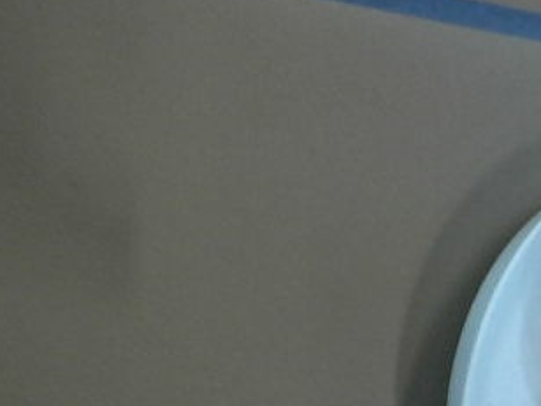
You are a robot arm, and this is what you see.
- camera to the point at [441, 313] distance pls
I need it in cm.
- 27.5 centimeters
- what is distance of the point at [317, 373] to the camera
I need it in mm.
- 257 millimeters
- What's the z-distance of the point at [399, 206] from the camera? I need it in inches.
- 10.5 inches
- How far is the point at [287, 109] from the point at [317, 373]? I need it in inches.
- 3.2 inches
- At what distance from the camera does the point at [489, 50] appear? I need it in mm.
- 279 millimeters
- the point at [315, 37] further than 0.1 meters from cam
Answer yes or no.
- Yes
